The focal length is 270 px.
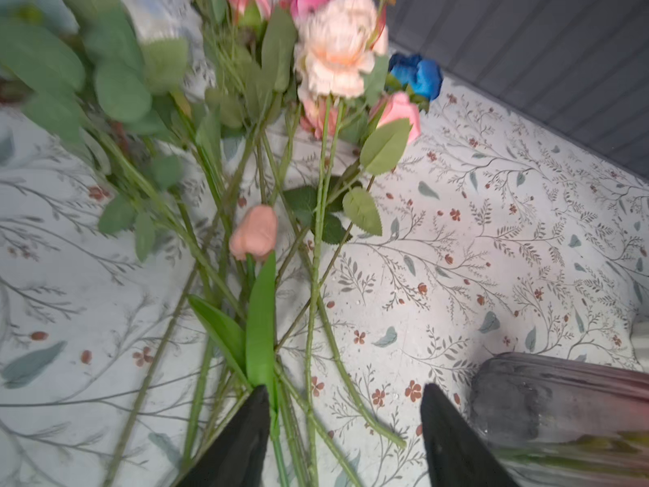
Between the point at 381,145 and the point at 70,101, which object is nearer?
the point at 70,101

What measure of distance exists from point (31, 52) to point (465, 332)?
0.395 metres

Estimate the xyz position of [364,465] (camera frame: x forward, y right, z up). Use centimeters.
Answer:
(21.7, 3.3, -16.6)

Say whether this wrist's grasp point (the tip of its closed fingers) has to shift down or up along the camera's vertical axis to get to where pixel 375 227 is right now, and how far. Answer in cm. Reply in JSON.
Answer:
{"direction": "up", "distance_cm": 6.5}

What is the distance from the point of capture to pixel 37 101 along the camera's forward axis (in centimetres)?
18.7

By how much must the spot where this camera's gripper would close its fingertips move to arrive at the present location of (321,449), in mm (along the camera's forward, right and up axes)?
(120, -8, -99)

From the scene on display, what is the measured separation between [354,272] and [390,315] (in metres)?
0.053

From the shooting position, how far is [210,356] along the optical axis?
0.688 feet

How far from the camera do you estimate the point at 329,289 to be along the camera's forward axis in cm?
25.7

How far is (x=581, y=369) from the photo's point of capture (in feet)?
0.615

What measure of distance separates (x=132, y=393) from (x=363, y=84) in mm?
286

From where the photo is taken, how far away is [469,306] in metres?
0.293

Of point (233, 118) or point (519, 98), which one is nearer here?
point (233, 118)

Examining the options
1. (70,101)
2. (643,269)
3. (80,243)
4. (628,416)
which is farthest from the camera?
(643,269)

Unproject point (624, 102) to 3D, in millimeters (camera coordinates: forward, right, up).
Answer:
(433, 520, 228)

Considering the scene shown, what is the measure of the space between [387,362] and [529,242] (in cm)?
26.8

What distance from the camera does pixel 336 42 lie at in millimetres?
218

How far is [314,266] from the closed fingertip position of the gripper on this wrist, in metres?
0.136

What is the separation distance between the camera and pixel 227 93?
0.286m

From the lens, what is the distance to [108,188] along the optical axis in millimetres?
235

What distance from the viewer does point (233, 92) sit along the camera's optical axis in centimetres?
28.2

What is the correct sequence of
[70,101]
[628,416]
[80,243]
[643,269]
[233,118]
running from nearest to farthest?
[628,416]
[70,101]
[80,243]
[233,118]
[643,269]

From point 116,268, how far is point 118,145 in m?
0.084

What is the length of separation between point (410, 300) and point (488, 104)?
14.10 inches

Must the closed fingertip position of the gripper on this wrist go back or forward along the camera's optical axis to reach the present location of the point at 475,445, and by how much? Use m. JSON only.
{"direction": "back", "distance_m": 0.030}

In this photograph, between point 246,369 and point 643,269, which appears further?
point 643,269

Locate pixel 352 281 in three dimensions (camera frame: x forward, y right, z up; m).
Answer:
(0.265, 0.029, -0.035)
